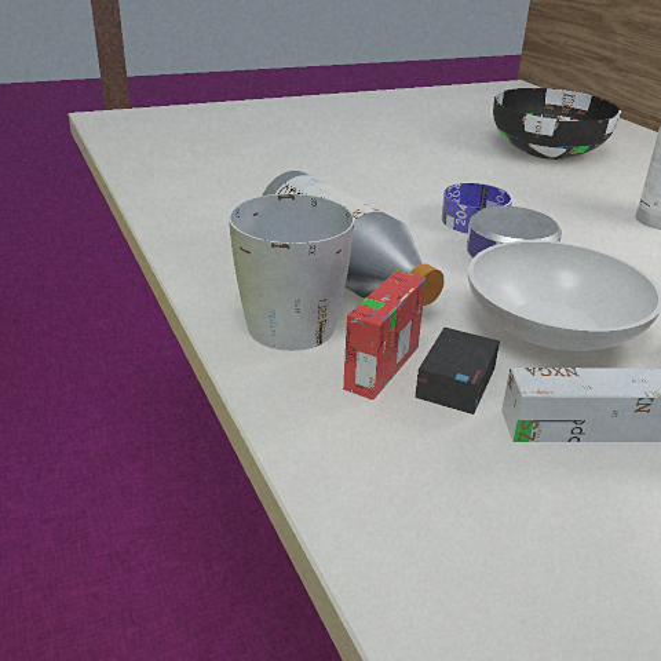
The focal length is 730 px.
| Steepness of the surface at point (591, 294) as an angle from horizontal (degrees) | 36 degrees |
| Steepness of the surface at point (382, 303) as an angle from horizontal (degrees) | 0 degrees |
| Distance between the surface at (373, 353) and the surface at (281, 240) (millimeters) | 148 millimeters |
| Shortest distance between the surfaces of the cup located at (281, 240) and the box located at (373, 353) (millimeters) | 31 millimeters |
